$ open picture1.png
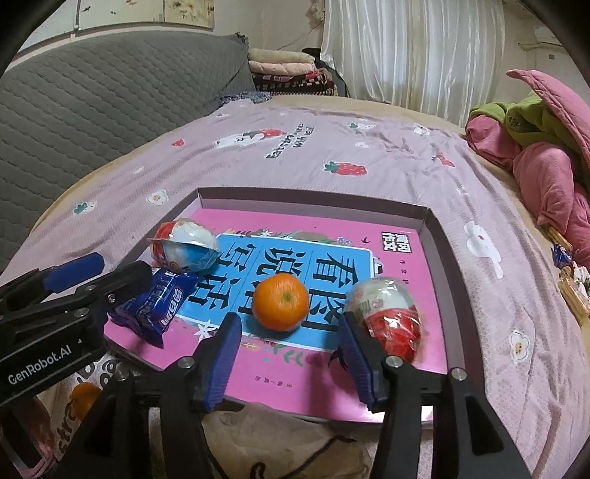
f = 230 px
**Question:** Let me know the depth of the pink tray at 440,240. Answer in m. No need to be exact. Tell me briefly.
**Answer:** The pink tray at 440,240 sits about 0.20m away.

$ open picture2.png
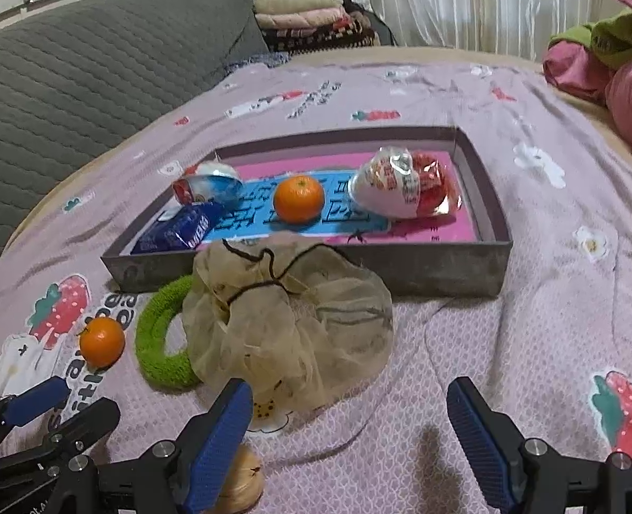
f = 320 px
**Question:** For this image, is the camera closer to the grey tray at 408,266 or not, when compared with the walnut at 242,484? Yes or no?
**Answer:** No.

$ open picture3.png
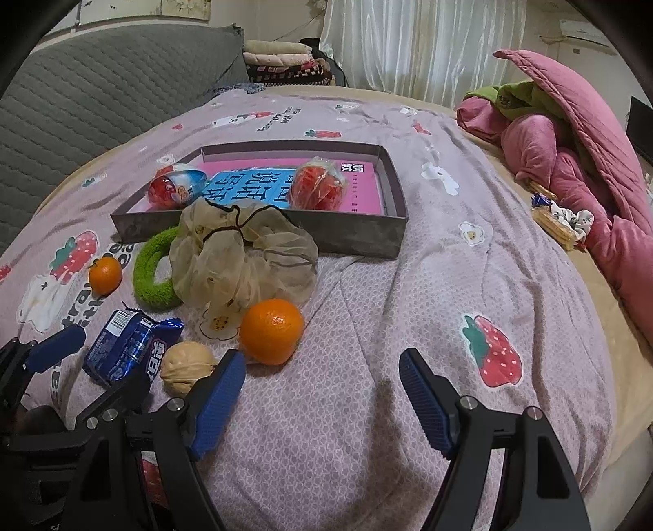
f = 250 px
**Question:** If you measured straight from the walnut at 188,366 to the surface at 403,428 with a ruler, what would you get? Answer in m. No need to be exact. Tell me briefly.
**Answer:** I'd say 0.12m.

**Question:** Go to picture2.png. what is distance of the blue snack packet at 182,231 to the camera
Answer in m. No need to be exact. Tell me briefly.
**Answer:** The depth is 0.24m.

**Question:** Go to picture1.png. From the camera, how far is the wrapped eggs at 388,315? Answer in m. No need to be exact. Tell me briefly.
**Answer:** It's 0.11m away.

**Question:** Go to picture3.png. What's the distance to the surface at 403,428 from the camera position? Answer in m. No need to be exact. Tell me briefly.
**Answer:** It's roughly 0.11m from the lens.

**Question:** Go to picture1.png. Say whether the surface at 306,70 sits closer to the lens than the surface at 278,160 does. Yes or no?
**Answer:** No.

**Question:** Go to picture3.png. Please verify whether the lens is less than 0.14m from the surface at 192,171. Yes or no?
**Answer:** No.

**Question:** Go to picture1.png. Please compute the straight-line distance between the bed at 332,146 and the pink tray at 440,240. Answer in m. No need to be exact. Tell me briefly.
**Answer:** It's about 0.34m.

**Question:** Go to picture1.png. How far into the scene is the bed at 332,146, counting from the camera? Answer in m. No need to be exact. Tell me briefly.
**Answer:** I'd say 0.46m.

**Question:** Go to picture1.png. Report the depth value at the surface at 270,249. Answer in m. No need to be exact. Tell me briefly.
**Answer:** The surface at 270,249 sits about 0.23m away.

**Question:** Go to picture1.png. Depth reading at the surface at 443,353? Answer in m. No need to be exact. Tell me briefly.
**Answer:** It's about 0.13m away.

